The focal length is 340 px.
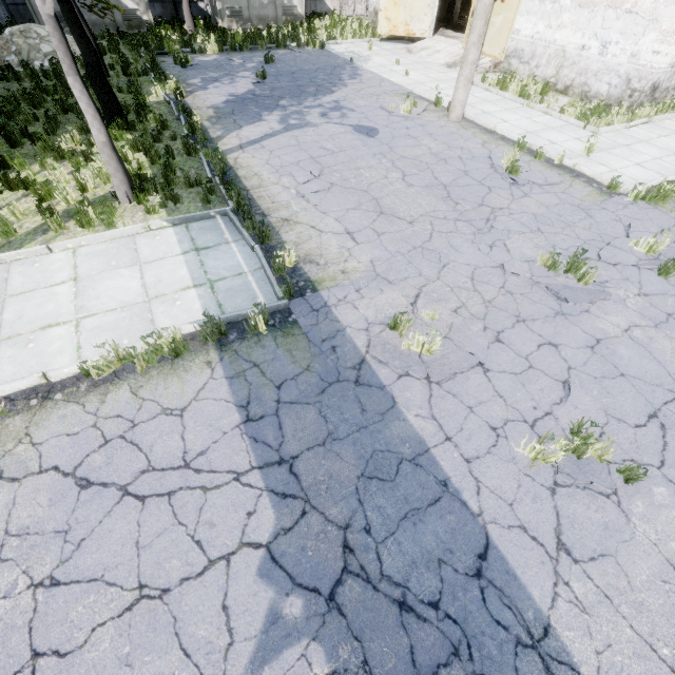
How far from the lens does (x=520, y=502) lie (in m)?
3.65

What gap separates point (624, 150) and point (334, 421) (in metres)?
12.5

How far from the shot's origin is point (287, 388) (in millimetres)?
4461

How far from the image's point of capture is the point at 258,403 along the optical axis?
170 inches

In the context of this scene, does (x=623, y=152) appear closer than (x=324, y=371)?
No

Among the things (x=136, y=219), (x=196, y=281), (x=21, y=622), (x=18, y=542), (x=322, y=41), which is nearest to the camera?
(x=21, y=622)

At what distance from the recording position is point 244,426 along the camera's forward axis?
13.5 feet

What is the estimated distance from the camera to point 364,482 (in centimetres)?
373

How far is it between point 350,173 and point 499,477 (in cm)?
761

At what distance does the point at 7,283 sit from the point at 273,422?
5.24 meters

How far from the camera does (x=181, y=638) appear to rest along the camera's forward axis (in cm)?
286

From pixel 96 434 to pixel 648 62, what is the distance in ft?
60.3

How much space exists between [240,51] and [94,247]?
16.5 m

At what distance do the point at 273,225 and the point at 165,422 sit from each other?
14.6 ft

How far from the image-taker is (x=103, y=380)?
14.6 feet

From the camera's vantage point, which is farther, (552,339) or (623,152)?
(623,152)

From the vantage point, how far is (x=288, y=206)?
7.45 metres

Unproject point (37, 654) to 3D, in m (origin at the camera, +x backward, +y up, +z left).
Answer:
(-2.77, -2.60, 2.46)

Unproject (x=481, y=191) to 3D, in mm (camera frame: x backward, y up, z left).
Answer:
(-8203, 3550, -3499)

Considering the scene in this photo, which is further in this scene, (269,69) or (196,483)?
(269,69)

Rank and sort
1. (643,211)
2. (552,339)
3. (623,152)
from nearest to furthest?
1. (552,339)
2. (643,211)
3. (623,152)

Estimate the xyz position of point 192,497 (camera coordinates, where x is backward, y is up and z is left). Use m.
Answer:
(-3.57, -1.69, 1.53)

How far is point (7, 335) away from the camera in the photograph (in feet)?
16.0
